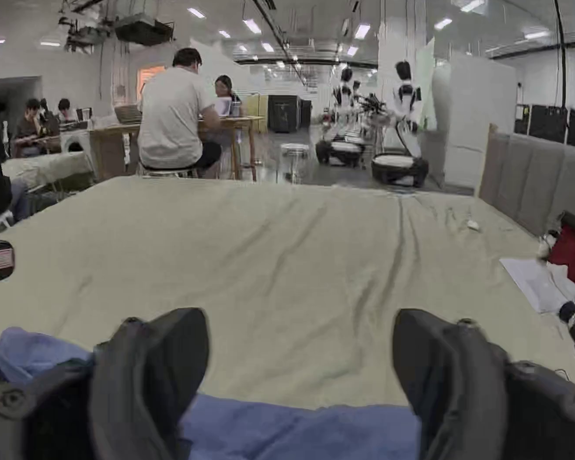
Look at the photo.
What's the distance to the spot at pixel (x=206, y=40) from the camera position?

Roughly 238.3 in from the viewpoint.

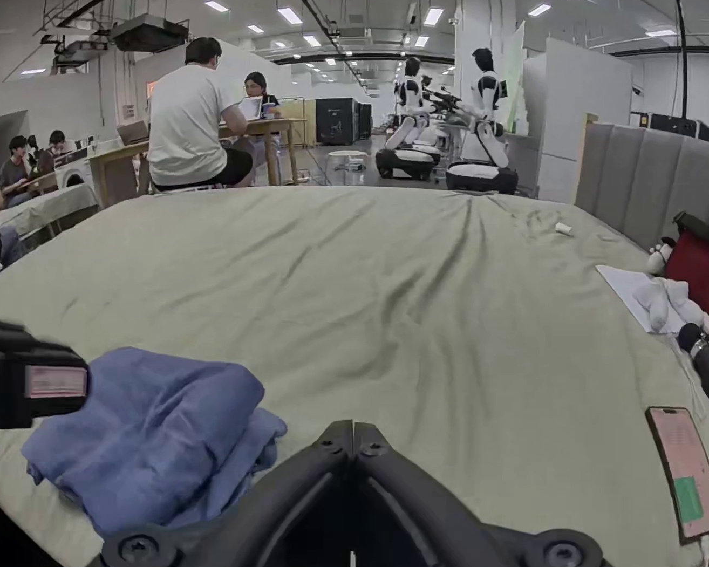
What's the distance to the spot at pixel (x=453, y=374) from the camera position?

Roughly 11.7 in from the viewpoint.

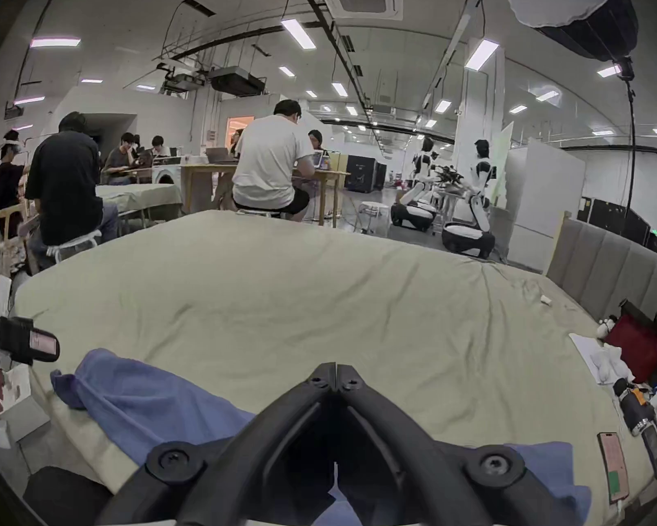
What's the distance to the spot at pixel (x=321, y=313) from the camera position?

Roughly 18.8 in from the viewpoint.

